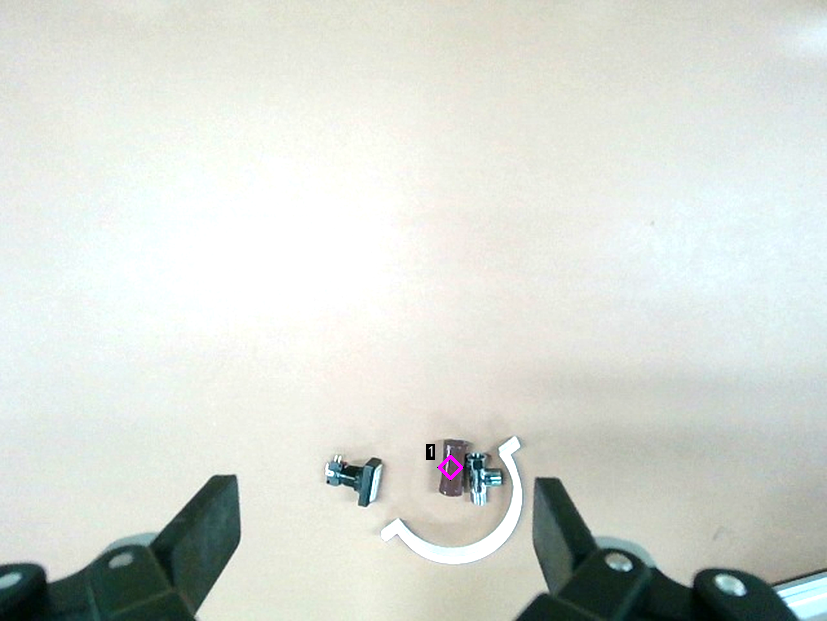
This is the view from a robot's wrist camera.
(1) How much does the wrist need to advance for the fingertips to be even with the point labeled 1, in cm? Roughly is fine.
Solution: 41 centimeters
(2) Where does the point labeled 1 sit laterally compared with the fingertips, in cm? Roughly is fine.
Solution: 5 centimeters to the right
